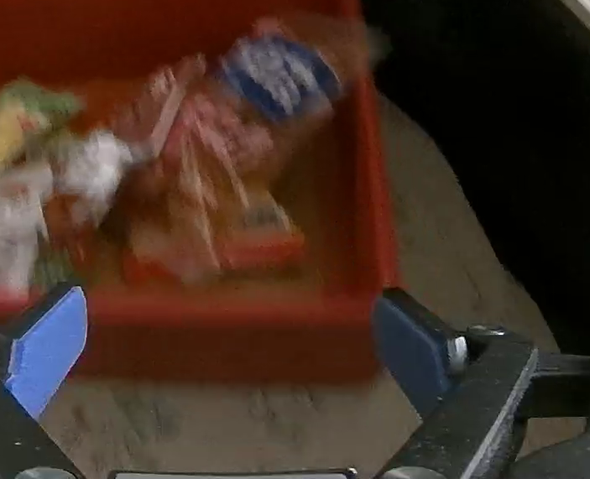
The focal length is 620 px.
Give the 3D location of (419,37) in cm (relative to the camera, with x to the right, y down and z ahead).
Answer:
(6.3, -9.9, 29.8)

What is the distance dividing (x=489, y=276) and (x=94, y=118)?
21.4cm

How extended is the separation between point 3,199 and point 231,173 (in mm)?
107

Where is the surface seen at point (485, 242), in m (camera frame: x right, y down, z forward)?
(0.088, 0.003, 0.281)

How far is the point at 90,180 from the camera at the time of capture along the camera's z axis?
0.244 m

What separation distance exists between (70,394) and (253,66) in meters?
0.156

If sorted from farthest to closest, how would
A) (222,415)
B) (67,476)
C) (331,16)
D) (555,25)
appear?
(331,16) → (222,415) → (555,25) → (67,476)

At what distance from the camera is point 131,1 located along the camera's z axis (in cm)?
28.9

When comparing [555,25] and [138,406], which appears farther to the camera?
[138,406]

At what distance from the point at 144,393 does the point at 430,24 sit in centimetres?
21.1

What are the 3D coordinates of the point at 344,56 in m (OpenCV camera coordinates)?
(0.020, -0.072, 0.243)

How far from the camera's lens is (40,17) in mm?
295

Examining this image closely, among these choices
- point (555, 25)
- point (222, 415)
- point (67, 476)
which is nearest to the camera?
point (67, 476)

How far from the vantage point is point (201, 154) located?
24.9 cm

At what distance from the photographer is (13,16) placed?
0.294m

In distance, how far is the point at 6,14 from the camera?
0.960 ft

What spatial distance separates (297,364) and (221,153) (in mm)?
89

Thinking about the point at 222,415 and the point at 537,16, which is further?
the point at 222,415

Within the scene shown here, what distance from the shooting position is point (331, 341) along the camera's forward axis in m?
0.204

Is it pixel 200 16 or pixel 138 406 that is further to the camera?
pixel 200 16

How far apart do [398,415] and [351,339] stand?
0.059 metres

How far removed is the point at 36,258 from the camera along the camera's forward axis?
0.844 feet

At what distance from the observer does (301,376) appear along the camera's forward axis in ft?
0.764
